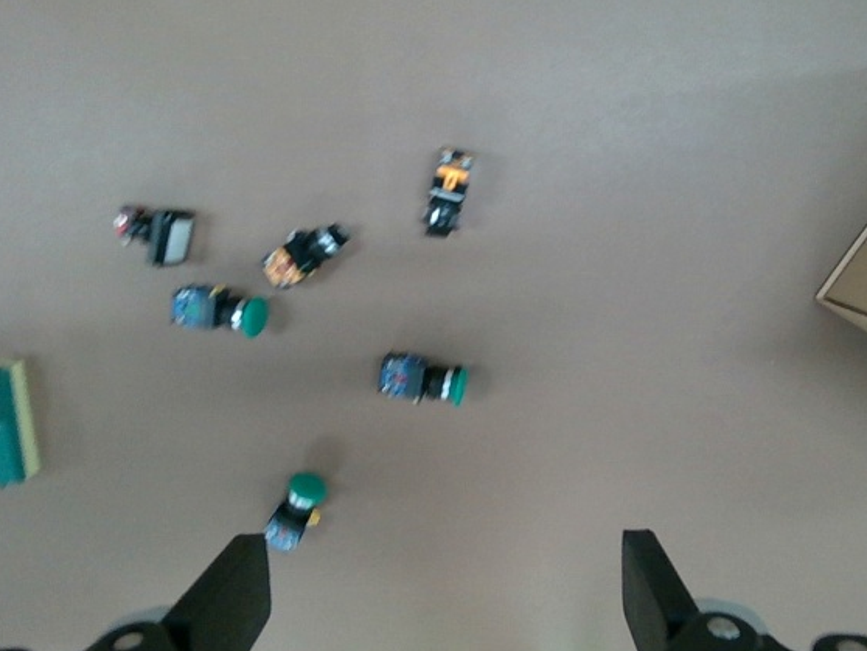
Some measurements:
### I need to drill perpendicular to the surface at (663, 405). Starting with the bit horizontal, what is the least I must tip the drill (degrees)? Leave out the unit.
90

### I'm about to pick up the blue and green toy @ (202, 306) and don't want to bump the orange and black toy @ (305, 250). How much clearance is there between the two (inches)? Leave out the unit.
0.8

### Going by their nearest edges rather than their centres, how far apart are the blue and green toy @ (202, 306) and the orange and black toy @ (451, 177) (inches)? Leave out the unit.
6.4

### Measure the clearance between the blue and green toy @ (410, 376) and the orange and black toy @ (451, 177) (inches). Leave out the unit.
4.4

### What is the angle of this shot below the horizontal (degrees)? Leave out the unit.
74

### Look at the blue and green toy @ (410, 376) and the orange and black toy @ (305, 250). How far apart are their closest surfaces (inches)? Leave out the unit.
4.0

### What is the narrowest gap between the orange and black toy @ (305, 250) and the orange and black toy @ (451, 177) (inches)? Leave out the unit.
2.8

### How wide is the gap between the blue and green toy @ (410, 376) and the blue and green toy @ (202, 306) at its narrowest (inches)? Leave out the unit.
4.4

